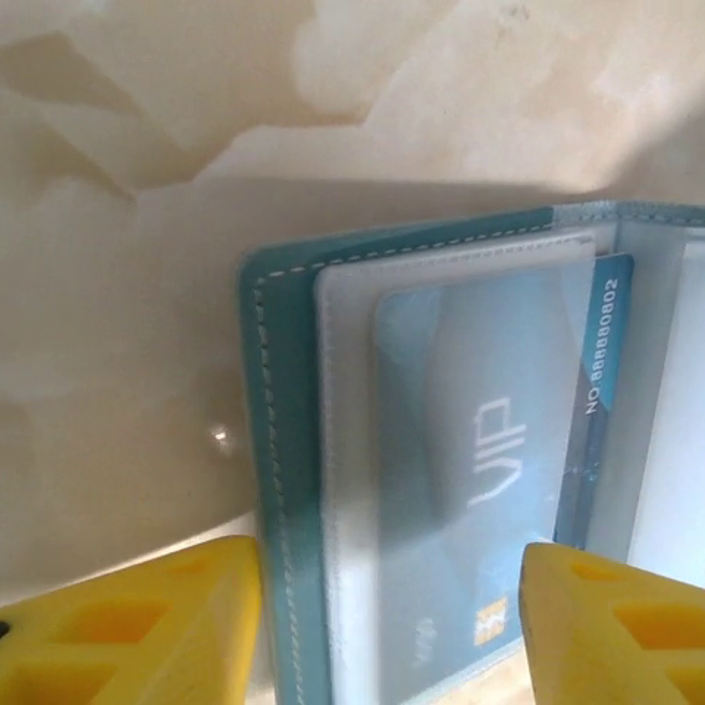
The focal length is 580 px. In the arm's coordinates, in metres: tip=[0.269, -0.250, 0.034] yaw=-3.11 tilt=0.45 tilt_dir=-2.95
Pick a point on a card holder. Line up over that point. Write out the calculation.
Card holder: at (685, 341)
Where the gripper would land: (379, 549)
Offset right in the image ≈ 0.059 m
Offset up in the image ≈ 0.030 m
Image right, in the arm's axes = (cos(yaw), sin(yaw)) = (cos(-3.11), sin(-3.11)) = (-1.000, -0.032)
Image up, in the arm's axes = (-sin(yaw), cos(yaw)) = (0.032, -1.000)
Move = offset right × image right + offset up × image up = 0.059 × (-1.000, -0.032) + 0.030 × (0.032, -1.000) = (-0.058, -0.032) m
Target = tip + move = (0.269, -0.250) + (-0.058, -0.032) = (0.211, -0.282) m
Distance to move = √((-0.058)² + (-0.032)²) = 0.066 m
Lined up before the move (within 0.02 m)? 0.066 ≥ 0.02, so no
